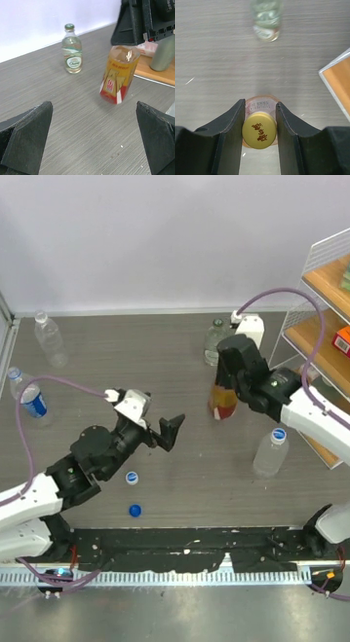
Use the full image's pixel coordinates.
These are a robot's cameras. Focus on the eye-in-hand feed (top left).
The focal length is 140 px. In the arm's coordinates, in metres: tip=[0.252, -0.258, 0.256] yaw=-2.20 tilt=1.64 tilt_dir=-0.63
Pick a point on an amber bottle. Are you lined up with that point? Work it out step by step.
Amber bottle: at (119, 75)
Going straight down, the gripper lands at: (91, 168)
Error right in the picture ~ 0.052 m
Error up in the picture ~ 0.128 m
Picture right, in the arm's axes = (cos(yaw), sin(yaw)) = (cos(-2.20), sin(-2.20)) = (-0.589, -0.808)
Picture up, in the arm's axes = (-sin(yaw), cos(yaw)) = (0.808, -0.589)
Move = error right * picture right + error up * picture up = 0.052 * (-0.589, -0.808) + 0.128 * (0.808, -0.589) = (0.073, -0.117) m
Target = tip + move = (0.252, -0.258) + (0.073, -0.117) = (0.325, -0.375) m
Length of the move = sqrt(0.073**2 + (-0.117)**2) = 0.138 m
Lined up (within 0.02 m)? 0.138 >= 0.02, so no
